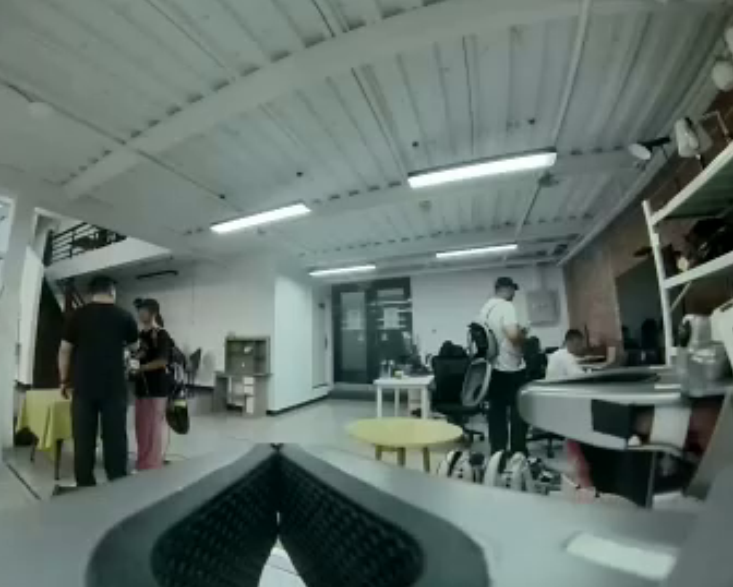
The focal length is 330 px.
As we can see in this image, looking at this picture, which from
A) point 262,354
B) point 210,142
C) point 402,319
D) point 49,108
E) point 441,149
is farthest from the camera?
point 402,319

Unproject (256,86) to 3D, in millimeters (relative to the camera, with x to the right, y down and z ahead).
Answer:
(-694, -1441, 1960)

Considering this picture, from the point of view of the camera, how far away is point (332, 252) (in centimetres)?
649.5

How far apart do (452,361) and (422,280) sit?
8.620 ft

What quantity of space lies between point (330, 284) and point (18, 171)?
5.90 m

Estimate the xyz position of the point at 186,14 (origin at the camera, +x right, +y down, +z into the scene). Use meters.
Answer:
(-0.937, -1.643, 1.370)

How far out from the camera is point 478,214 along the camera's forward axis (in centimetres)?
511.5

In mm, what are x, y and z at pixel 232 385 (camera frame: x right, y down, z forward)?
(-2389, 1704, 5550)

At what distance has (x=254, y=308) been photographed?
18.777ft

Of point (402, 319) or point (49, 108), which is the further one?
point (402, 319)

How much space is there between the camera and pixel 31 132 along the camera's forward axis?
180.3 centimetres

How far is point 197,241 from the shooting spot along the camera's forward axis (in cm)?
508.3

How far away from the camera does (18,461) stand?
1.72 metres

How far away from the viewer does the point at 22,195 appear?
2314mm

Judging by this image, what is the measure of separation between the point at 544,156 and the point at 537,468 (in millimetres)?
2460

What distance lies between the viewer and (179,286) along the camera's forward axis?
606.9cm

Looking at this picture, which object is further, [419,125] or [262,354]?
[262,354]

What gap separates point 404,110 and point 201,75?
1.64 m

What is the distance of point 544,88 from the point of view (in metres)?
2.41

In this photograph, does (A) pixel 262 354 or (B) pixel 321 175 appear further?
(A) pixel 262 354

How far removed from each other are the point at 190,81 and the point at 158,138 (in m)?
0.63

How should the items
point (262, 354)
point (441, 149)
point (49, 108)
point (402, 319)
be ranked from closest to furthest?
point (49, 108), point (441, 149), point (262, 354), point (402, 319)

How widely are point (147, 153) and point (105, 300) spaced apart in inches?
54.08
